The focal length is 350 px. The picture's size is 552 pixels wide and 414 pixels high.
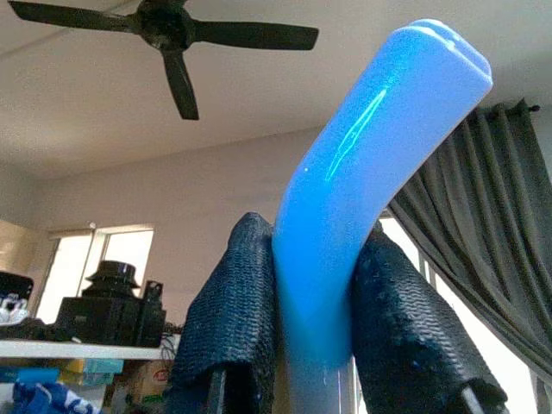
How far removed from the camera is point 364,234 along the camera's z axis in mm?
77

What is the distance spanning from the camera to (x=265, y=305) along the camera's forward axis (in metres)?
0.062

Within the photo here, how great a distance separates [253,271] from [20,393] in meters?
1.115

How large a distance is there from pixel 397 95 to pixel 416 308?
0.043 meters

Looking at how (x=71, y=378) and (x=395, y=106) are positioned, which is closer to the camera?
(x=395, y=106)

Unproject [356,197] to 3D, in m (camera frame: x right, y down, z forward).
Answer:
(0.017, -0.001, 0.075)

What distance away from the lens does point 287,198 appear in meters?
0.079

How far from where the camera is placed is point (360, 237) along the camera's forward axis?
7.6 cm

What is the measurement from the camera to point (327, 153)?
0.248 ft

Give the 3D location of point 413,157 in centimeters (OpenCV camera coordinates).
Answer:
(3.1, -1.0, 8.0)

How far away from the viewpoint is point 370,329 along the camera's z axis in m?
0.064

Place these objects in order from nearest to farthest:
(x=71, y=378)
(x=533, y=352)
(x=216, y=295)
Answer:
1. (x=216, y=295)
2. (x=71, y=378)
3. (x=533, y=352)

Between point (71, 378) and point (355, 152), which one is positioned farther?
point (71, 378)

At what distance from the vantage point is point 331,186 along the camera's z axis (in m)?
0.074

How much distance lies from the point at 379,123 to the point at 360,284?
0.110ft

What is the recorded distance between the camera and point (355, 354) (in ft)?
0.233

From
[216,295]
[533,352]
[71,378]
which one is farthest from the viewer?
[533,352]

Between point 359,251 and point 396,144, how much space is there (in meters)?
0.024

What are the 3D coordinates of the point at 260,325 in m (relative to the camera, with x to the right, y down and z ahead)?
(-0.003, 0.020, 0.058)

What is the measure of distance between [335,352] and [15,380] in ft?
3.697

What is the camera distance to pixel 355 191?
75 mm

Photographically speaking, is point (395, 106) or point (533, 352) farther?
point (533, 352)
